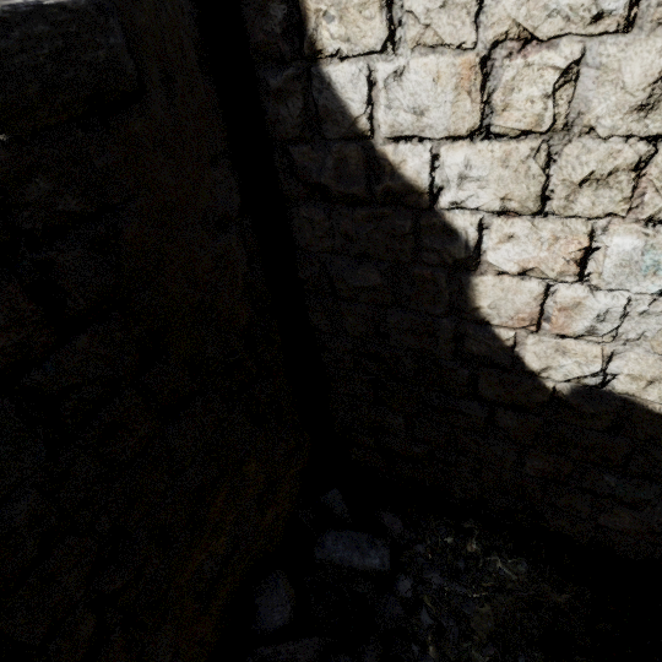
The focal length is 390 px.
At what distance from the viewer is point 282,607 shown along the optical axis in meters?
4.01

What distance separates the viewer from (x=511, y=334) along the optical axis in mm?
3128

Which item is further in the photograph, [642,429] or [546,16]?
[642,429]

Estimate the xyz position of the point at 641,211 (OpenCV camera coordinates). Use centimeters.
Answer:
(178, -69, 223)

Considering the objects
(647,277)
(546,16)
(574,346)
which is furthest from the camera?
(574,346)

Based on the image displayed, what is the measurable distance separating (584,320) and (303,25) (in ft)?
8.88

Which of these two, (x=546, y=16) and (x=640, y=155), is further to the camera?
(x=640, y=155)

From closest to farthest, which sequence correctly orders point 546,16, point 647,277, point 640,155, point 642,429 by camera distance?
point 546,16, point 640,155, point 647,277, point 642,429

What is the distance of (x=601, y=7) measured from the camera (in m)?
1.76

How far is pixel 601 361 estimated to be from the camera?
9.72ft

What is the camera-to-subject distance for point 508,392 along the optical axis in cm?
354

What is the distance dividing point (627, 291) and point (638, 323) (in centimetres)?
27

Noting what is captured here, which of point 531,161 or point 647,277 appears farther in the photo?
point 647,277

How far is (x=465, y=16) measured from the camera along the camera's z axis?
6.45 feet

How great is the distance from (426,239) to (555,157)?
3.12 ft

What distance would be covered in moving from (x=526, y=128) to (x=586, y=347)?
1.67 meters

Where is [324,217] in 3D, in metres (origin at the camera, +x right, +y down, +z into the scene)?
(-0.05, -0.93, 3.13)

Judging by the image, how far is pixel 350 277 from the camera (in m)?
3.43

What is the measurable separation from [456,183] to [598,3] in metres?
1.05

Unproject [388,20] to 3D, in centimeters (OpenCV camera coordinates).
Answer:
(32, -175, 211)

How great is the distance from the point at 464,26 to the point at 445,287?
5.54 feet

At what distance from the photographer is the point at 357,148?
104 inches

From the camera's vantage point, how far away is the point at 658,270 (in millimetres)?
2399
